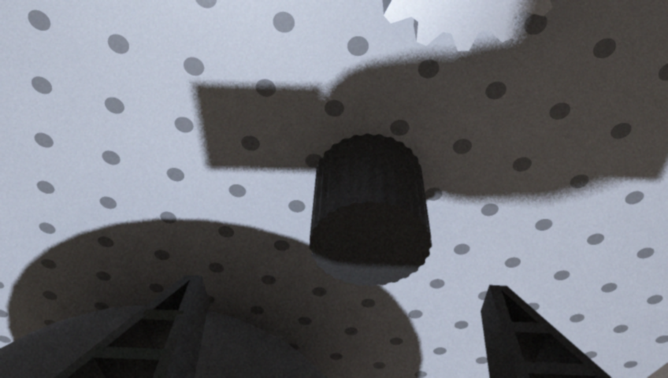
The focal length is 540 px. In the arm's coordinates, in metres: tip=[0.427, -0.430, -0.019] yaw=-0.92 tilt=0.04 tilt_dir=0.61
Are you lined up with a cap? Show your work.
Cap: pixel (369, 212)
Spot straight below the gripper: (346, 217)
Error right in the image ~ 0.006 m
Error up in the image ~ 0.002 m
Image right, in the arm's axes = (cos(yaw), sin(yaw)) = (cos(-0.92), sin(-0.92)) = (0.606, -0.796)
Image up, in the arm's axes = (-sin(yaw), cos(yaw)) = (0.796, 0.606)
Move = error right * image right + error up * image up = 0.006 * (0.606, -0.796) + 0.002 * (0.796, 0.606) = (0.005, -0.004) m
New position = tip + move = (0.427, -0.430) + (0.005, -0.004) = (0.432, -0.434) m
Length of the move = sqrt(0.005**2 + (-0.004)**2) = 0.006 m
Lined up (within 0.02 m)? 0.006 < 0.02, so yes
